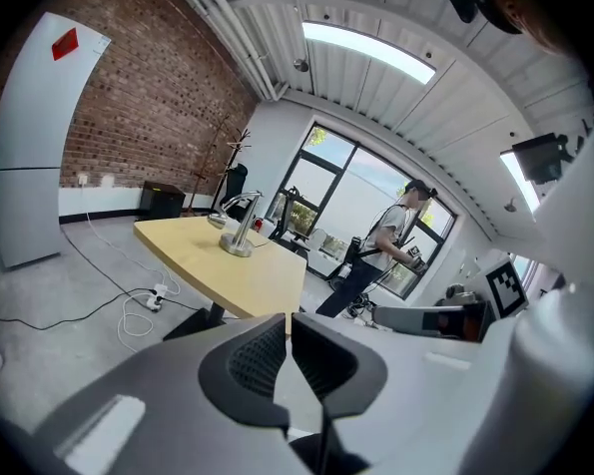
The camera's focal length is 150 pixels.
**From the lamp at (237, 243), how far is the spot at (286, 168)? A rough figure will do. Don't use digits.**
Two hundred fifty centimetres

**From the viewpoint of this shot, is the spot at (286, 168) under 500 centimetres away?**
Yes

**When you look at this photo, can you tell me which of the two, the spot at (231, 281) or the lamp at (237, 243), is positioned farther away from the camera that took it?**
The lamp at (237, 243)

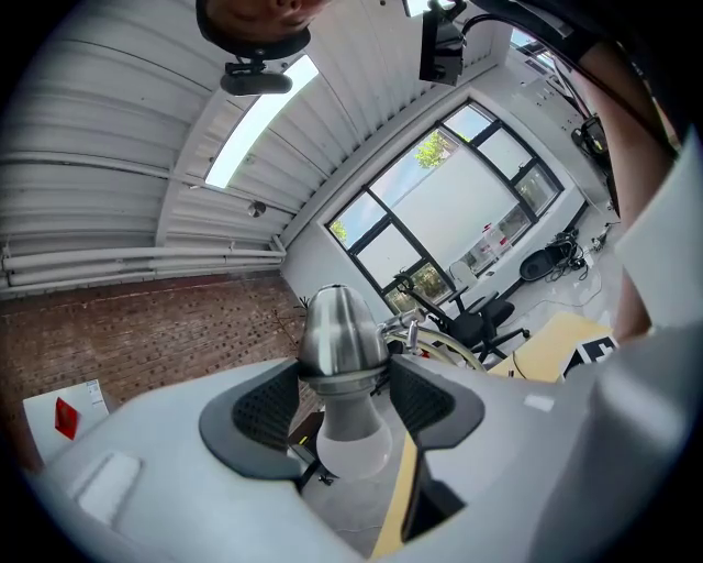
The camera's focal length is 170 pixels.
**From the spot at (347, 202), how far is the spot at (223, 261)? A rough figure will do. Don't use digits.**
Two hundred seven centimetres

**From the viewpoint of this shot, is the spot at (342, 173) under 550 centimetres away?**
Yes

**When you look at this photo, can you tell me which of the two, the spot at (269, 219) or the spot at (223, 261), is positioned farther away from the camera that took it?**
The spot at (269, 219)

